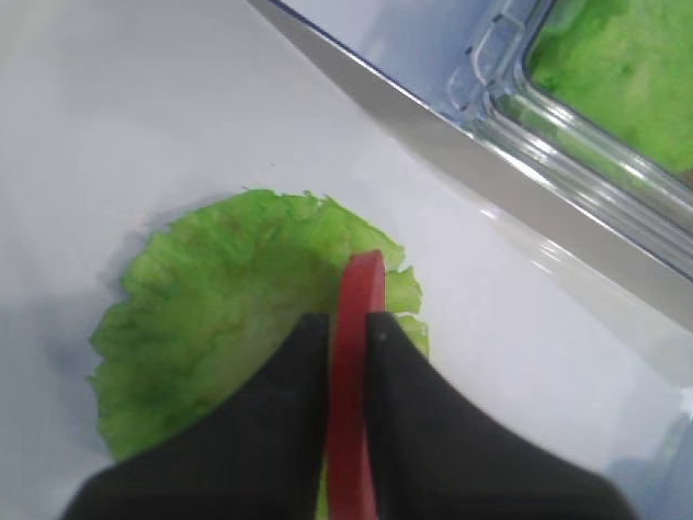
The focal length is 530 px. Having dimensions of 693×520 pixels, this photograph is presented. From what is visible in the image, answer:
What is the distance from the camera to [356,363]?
12.4 centimetres

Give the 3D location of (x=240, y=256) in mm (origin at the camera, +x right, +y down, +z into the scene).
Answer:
(-38, -1, 191)

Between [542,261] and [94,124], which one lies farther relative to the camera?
[542,261]

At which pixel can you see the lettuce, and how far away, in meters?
(231, 315), 0.191 meters

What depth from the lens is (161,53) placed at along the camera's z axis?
20.8cm

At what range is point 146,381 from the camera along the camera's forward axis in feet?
0.604

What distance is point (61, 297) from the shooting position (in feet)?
0.649

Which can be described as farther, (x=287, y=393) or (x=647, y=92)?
(x=647, y=92)

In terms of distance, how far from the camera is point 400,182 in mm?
224

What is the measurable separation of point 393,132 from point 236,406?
16.7cm

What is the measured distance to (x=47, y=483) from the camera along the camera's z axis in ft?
0.636

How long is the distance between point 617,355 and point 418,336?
101mm

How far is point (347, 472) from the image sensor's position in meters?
0.123

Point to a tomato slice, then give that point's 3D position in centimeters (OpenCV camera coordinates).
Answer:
(356, 371), at (0.2, 2.6, 12.4)

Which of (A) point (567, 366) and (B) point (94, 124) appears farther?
(A) point (567, 366)

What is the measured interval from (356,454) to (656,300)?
178mm

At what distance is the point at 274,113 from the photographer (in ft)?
0.707

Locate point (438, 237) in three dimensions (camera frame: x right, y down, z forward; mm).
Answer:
(39, -10, 226)

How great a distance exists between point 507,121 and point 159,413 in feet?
0.516
